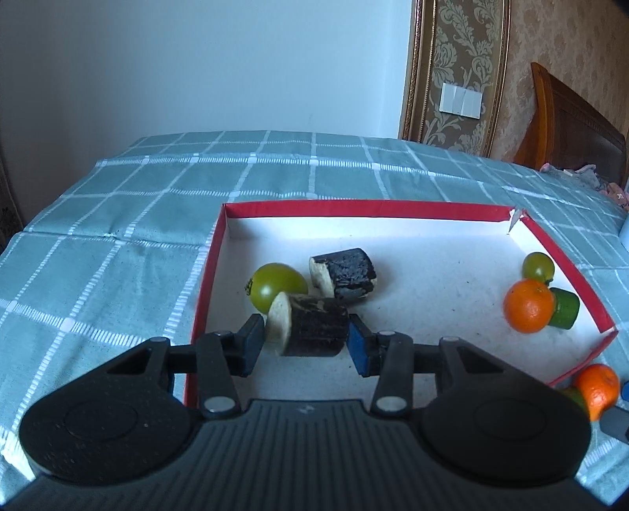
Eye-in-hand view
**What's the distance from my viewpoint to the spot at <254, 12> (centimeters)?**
Its depth is about 52.3 centimeters.

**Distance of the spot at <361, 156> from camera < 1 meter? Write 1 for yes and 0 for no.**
1

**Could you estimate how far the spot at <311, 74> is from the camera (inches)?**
It's about 25.6 inches away.

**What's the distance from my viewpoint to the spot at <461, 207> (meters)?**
Its depth is about 0.259 meters.

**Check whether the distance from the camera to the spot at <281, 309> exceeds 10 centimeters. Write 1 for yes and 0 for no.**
1

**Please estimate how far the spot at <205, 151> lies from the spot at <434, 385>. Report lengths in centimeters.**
About 43.6 centimeters.

